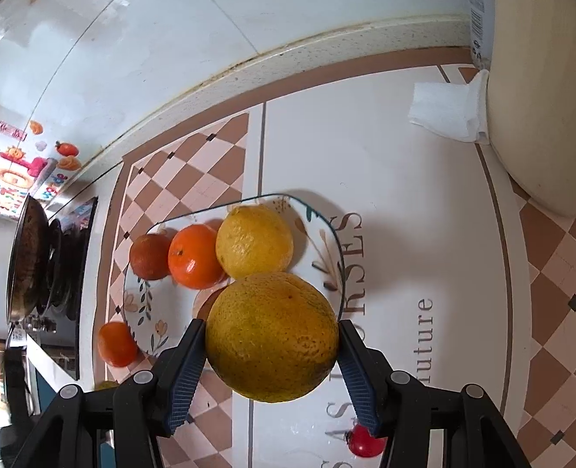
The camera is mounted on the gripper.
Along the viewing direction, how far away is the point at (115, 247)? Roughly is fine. 38 cm.
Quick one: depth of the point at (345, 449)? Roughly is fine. 16 cm.
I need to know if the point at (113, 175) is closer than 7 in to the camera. No.
